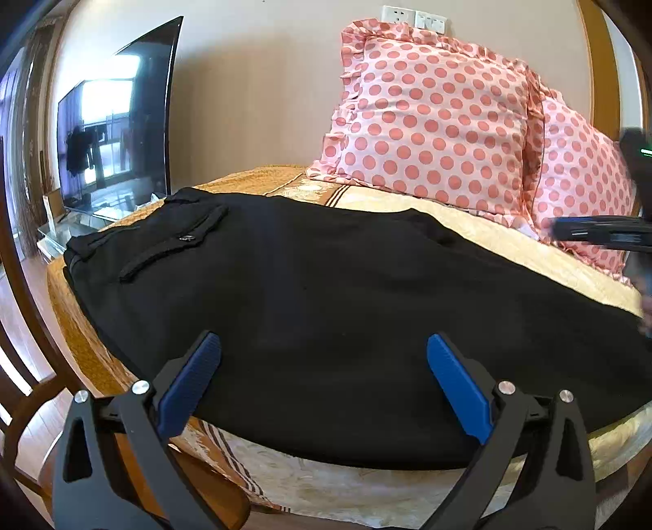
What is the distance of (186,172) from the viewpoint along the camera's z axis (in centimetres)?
74.9

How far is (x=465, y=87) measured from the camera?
375mm

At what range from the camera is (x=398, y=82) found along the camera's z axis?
413 millimetres

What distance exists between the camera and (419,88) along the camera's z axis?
1.324 ft

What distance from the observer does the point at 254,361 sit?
10.7 cm

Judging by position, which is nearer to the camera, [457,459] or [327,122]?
[457,459]

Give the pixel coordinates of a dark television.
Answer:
[118, 135]

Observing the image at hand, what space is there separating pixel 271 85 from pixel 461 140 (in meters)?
0.524

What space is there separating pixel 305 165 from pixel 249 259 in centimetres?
55.8

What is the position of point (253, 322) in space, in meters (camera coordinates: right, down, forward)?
(-0.038, 0.029, 0.125)

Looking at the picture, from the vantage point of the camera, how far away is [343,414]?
0.291 ft

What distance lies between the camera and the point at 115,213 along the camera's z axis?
733 millimetres

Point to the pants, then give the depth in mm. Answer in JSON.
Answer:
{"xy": [326, 310], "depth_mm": 137}

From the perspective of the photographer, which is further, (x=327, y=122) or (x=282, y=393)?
(x=327, y=122)

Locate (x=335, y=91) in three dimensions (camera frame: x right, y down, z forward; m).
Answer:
(0.025, -0.455, 0.538)

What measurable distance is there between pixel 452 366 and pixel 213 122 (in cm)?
85.7

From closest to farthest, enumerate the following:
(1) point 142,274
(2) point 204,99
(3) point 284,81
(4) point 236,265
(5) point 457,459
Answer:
(5) point 457,459, (1) point 142,274, (4) point 236,265, (3) point 284,81, (2) point 204,99

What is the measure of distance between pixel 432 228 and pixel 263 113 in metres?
0.610

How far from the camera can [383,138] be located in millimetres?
448
